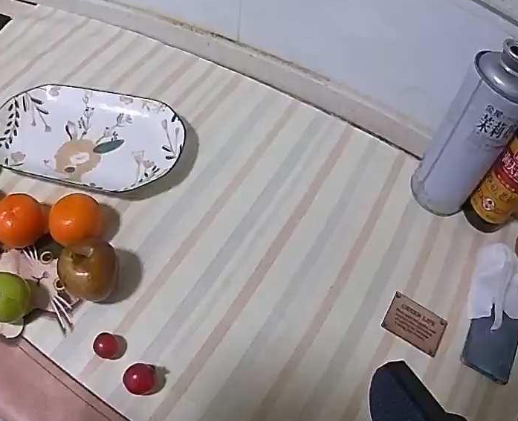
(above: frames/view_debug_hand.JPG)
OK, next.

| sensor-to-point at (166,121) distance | 574 millimetres |
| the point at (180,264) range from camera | 493 millimetres |
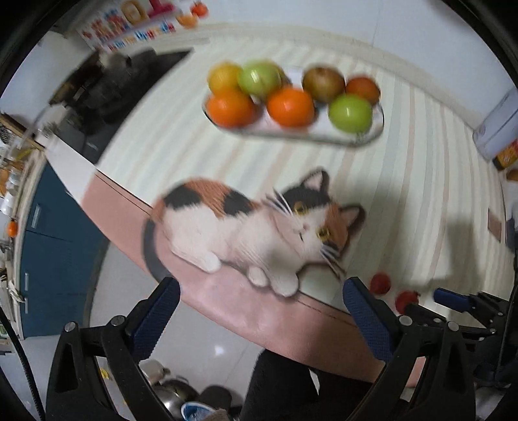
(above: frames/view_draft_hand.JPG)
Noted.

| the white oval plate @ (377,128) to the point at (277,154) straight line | 149 millimetres |
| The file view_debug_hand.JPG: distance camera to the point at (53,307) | 447 millimetres |
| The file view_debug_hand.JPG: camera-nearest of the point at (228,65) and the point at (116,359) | The point at (116,359) |
